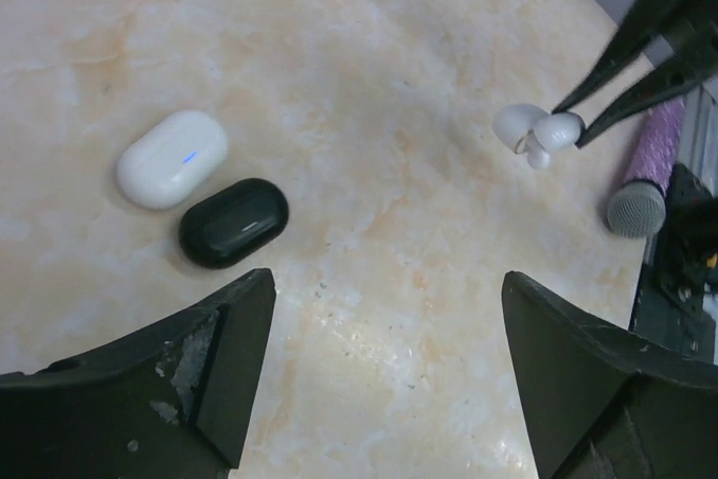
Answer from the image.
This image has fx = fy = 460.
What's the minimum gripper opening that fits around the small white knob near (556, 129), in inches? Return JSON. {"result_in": 0.9}
